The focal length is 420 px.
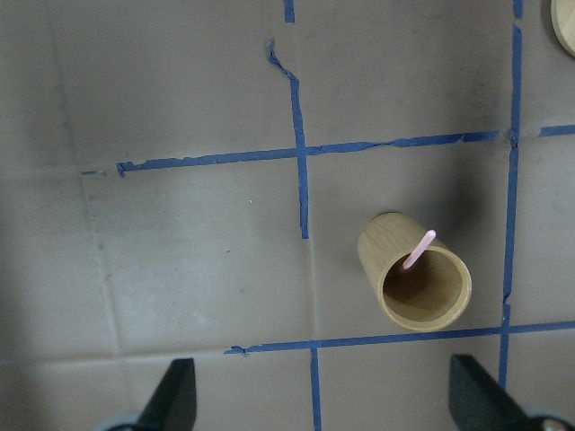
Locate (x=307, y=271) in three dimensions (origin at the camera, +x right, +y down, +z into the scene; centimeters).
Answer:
(1.8, 7.1, 49.8)

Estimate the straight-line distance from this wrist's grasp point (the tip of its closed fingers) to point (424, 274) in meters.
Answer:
0.328

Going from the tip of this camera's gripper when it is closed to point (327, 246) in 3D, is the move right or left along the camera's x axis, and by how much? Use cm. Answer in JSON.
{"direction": "right", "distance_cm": 3.0}

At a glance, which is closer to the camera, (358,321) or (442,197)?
(442,197)

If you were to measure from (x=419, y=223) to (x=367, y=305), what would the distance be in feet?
0.390

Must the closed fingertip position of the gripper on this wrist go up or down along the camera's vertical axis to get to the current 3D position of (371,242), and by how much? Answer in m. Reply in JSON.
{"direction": "up", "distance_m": 0.028}

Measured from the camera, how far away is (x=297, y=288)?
0.503m

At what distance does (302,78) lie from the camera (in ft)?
1.466

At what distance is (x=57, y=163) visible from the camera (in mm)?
469

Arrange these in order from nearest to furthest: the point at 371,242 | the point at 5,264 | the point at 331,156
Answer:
the point at 371,242, the point at 331,156, the point at 5,264

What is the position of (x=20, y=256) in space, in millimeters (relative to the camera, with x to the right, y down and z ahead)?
(-327, 52, 495)

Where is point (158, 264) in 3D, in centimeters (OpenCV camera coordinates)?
(-16.1, 6.2, 49.7)

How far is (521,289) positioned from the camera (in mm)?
503

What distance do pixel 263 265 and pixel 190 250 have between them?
0.289 feet

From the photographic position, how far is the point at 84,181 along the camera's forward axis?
0.474 m

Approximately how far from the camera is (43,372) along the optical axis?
532mm

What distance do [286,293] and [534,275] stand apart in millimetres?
299

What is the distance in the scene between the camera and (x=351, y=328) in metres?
0.515

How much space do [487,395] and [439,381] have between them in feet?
1.524

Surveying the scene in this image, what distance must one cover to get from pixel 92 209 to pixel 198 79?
0.194 meters

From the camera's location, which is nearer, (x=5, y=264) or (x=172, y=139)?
(x=172, y=139)

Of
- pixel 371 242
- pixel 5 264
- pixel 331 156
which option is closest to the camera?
pixel 371 242

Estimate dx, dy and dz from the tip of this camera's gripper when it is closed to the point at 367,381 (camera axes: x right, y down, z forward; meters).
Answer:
(0.084, 0.156, 0.373)

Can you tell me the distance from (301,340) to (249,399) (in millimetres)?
108

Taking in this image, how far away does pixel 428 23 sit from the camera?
1.423ft

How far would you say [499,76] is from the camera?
0.446 m

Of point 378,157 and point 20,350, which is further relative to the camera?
point 20,350
